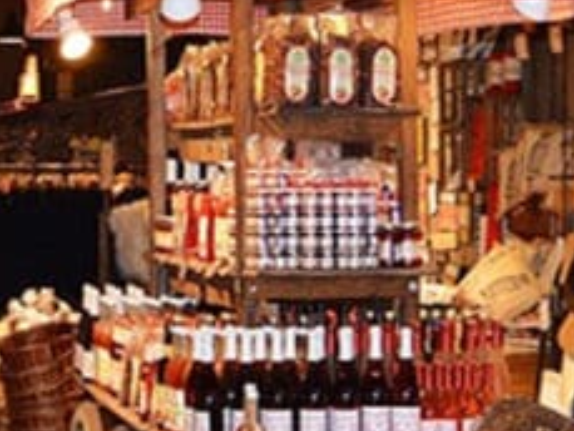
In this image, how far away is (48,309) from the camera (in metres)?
10.5

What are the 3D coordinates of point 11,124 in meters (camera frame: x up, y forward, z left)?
(0.87, 24.02, 2.58)

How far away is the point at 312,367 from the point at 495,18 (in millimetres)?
1651

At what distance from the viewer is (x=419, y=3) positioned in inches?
330

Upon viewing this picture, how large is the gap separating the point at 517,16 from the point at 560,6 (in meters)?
0.74

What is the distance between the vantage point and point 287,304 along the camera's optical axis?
25.0 ft

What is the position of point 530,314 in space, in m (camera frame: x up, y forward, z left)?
(-0.41, 10.77, -0.99)

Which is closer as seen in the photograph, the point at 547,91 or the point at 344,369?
the point at 344,369

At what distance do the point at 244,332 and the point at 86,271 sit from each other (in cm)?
686

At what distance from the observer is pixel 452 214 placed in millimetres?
12899

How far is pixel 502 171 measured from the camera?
39.6 feet

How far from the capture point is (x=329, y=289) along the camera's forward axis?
7218 mm

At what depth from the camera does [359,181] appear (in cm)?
728

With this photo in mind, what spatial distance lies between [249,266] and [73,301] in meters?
6.11

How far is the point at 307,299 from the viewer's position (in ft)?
23.9

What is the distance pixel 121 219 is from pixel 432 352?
525 centimetres

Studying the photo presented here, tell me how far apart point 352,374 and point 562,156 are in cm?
469

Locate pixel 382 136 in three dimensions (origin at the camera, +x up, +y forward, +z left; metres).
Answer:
(0.23, 7.49, -0.27)

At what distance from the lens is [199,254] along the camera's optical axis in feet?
25.6
